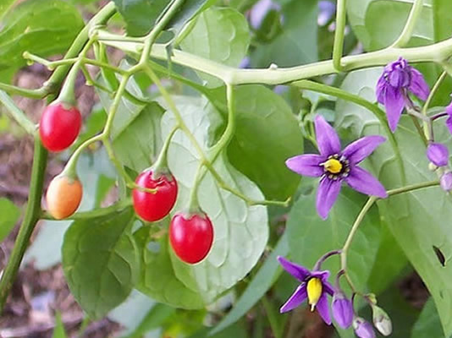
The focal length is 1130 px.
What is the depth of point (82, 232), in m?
0.250
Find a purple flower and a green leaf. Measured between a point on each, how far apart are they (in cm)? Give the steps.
Purple flower: at (337, 166), depth ≈ 20.5 cm
Green leaf: at (217, 204), depth ≈ 23.8 cm
Offset in the image plane ≈ 2.4 cm
Depth offset = 23.8 - 20.5 = 3.3 cm
Total distance = √(offset in the image plane² + depth offset²) = √(2.4² + 3.3²) = 4.1 cm
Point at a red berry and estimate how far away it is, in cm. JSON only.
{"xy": [154, 199], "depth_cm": 20.0}
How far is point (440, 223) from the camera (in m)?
0.217
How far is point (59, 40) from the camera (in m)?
0.256
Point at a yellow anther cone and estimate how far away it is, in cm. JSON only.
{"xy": [314, 291], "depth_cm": 20.8}
